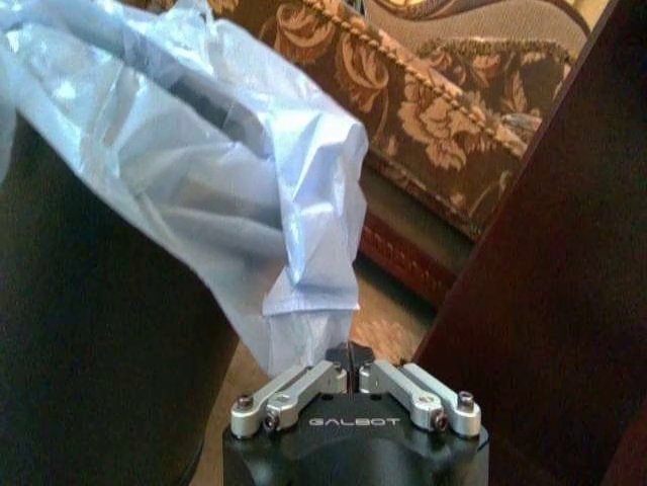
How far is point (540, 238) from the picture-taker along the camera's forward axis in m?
0.51

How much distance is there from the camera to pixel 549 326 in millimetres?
533

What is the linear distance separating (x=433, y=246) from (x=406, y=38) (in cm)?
98.6

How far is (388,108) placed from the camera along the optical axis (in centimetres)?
76.1

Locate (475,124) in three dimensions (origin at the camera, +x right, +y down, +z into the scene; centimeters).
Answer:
(34.7, -22.0, 76.5)

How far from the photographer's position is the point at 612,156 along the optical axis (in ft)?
1.54

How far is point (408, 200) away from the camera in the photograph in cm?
86.3

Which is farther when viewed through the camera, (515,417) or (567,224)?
(515,417)

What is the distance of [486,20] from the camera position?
5.015 feet

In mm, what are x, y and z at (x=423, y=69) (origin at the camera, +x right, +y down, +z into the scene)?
(227, -319, 774)

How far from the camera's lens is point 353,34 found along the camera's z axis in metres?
0.76

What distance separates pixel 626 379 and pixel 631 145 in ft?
0.93

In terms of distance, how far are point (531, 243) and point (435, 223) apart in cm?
36.0

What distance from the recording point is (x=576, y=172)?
482 mm

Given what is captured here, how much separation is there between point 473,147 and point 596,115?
12.07 inches

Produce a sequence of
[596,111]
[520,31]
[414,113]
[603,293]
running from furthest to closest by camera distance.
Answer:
1. [520,31]
2. [414,113]
3. [603,293]
4. [596,111]
